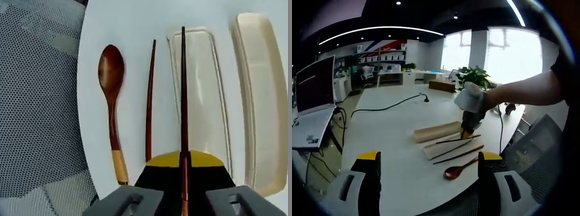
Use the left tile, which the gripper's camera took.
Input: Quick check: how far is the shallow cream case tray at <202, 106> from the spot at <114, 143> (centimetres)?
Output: 11.8 cm
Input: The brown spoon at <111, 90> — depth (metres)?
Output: 0.182 m
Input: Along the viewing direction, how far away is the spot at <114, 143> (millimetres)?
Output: 183 mm
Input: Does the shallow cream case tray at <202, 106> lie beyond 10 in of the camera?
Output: no
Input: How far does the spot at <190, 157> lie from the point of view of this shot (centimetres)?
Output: 9.7 cm
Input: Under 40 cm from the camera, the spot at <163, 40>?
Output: yes
